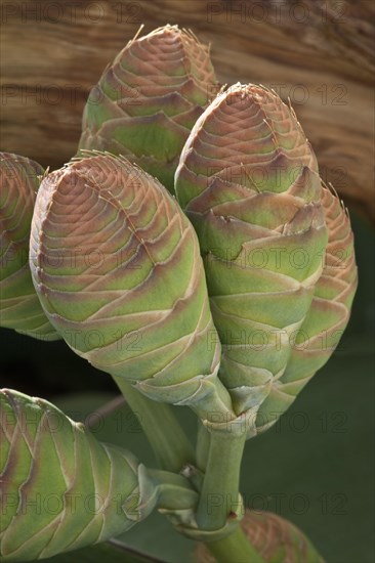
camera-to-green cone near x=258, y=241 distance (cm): 26
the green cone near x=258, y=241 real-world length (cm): 6
